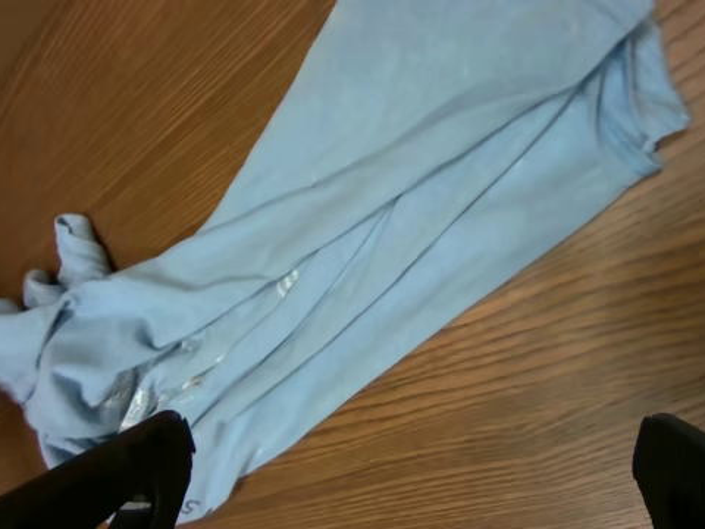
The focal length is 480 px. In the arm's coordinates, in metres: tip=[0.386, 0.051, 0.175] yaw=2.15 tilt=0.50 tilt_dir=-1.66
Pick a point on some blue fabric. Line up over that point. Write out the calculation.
Blue fabric: pixel (470, 122)
Where the gripper would land: (545, 287)
Gap right in the picture ≈ -0.045 m
Gap up in the picture ≈ 0.092 m
Picture right, in the arm's axes = (cos(yaw), sin(yaw)) = (cos(2.15), sin(2.15)) = (-0.547, 0.837)
Picture up, in the arm's axes = (-sin(yaw), cos(yaw)) = (-0.837, -0.547)
Move = gap right × picture right + gap up × picture up = -0.045 × (-0.547, 0.837) + 0.092 × (-0.837, -0.547) = (-0.052, -0.088) m
Goal = tip + move = (0.386, 0.051) + (-0.052, -0.088) = (0.334, -0.037) m
Distance to move = √((-0.052)² + (-0.088)²) = 0.102 m
Lined up to begin with (within 0.02 m)? 0.102 ≥ 0.02, so no
